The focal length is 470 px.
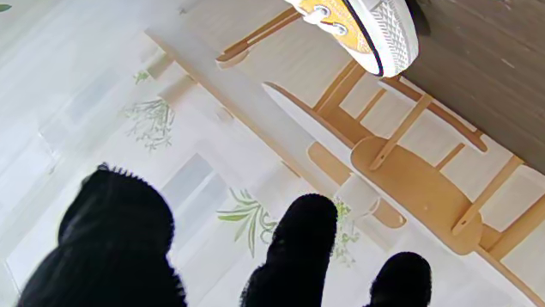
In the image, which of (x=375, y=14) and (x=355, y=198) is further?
(x=355, y=198)

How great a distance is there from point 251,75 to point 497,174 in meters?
0.314

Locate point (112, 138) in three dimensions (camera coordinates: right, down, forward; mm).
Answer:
(-203, -20, 652)

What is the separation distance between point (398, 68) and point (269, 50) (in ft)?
0.988

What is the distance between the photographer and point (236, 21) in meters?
0.627

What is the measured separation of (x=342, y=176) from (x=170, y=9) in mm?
364

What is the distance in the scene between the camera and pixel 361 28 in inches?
11.41

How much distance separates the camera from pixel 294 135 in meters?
0.538

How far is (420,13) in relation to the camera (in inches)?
11.65

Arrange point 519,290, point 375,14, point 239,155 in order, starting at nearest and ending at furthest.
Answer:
point 375,14, point 519,290, point 239,155

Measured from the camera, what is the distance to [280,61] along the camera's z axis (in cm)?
58.0

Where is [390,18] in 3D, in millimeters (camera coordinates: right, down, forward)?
(74, -84, 282)

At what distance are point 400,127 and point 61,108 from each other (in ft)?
1.573

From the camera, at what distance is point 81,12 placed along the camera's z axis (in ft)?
2.468

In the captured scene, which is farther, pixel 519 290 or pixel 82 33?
pixel 82 33

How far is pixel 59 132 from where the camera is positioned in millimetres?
694

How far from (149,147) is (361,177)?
11.12 inches

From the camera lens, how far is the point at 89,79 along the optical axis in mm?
698

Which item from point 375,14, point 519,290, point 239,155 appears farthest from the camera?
point 239,155

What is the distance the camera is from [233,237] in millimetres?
544

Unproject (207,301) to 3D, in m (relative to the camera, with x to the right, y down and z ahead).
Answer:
(-0.067, 0.160, 0.542)

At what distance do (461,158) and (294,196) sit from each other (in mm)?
182

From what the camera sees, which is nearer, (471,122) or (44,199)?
(471,122)
